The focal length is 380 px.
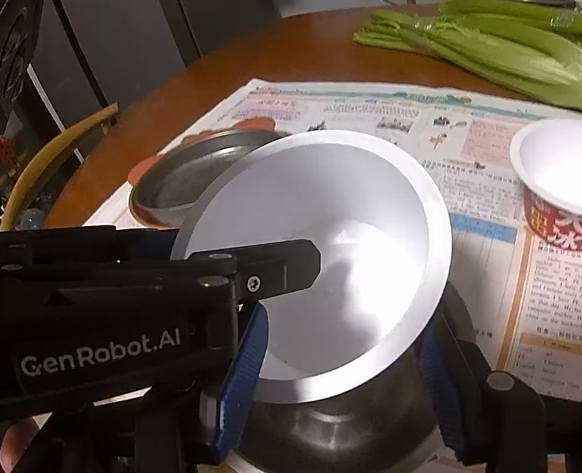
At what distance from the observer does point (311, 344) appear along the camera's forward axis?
0.502 ft

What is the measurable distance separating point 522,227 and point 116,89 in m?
1.342

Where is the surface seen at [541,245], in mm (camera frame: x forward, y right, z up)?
(216, 171, -9)

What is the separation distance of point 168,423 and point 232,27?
4.440 feet

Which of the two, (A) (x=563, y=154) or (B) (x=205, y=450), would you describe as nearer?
(B) (x=205, y=450)

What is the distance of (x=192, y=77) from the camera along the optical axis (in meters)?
0.635

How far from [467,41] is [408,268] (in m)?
0.363

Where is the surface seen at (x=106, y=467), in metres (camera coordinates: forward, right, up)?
(0.067, -0.045, -0.054)

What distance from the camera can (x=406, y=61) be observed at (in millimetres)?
455

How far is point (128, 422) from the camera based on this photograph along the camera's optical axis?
7.4 cm

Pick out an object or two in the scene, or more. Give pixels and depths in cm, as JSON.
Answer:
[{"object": "steel bowl", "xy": [346, 451], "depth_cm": 17.1}, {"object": "steel plate", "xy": [200, 171], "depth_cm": 36.1}, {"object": "large white bowl", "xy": [334, 226], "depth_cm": 17.5}]

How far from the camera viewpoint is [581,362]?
0.156 metres

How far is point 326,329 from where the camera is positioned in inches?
6.14

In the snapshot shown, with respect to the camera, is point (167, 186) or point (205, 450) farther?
point (167, 186)

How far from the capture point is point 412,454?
0.420 feet

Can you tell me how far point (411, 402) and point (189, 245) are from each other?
0.454 feet

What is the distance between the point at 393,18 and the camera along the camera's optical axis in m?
0.474
